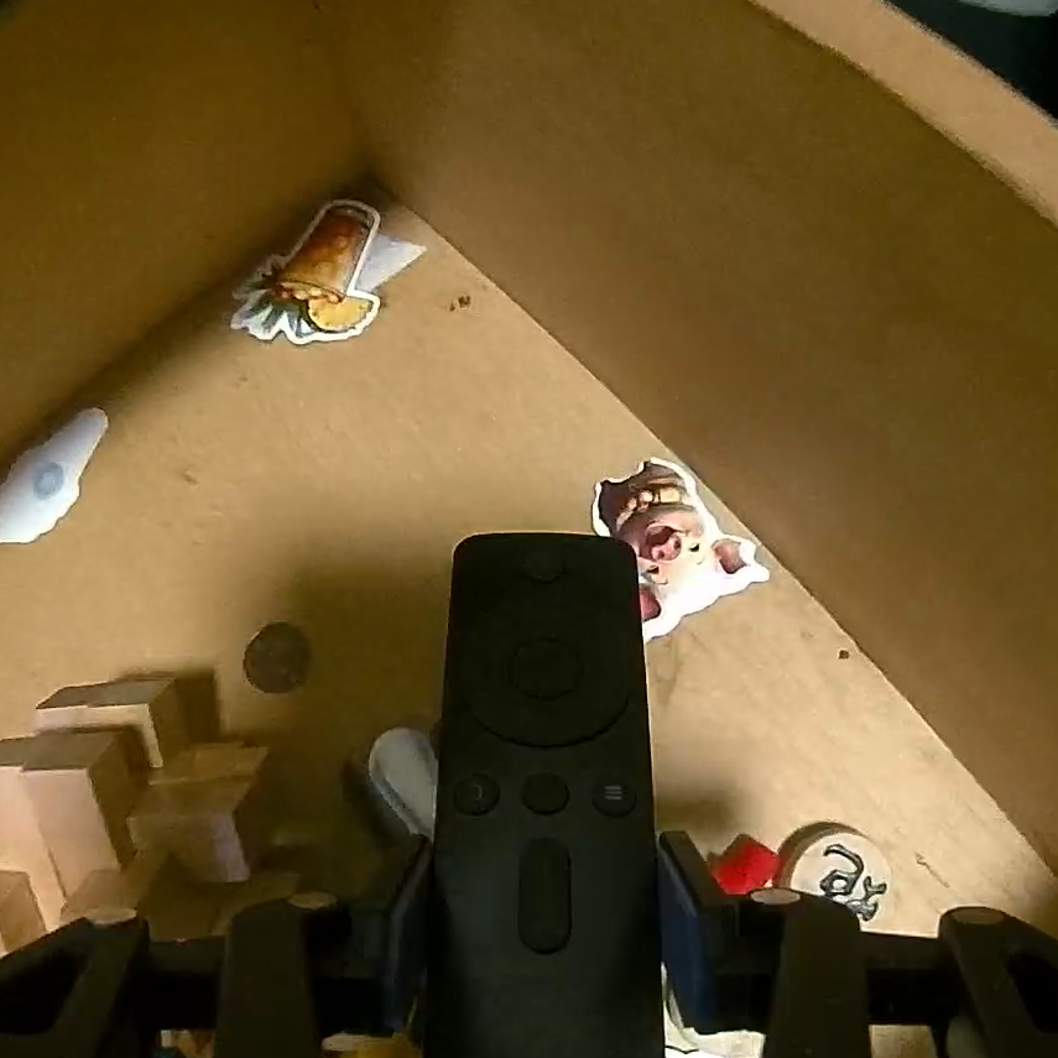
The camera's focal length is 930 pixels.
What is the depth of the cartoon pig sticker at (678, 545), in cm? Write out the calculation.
Real span ≈ 4.1 cm
Edges: (639, 465), (709, 608)
Span in pixels = sqrt((709 - 639)^2 + (608 - 465)^2) = 159 px
Depth = focal length * real span / span in pixels = 930 * 4.1 / 159 = 24.0 cm
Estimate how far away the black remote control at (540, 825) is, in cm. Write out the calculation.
Real span ≈ 3.2 cm
Edges: (436, 829), (654, 822)
Span in pixels = sqrt((654 - 436)^2 + (829 - 822)^2) = 218 px
Depth = focal length * real span / span in pixels = 930 * 3.2 / 218 = 13.7 cm
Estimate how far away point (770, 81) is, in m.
0.11
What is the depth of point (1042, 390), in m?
0.11
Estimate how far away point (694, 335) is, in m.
0.18
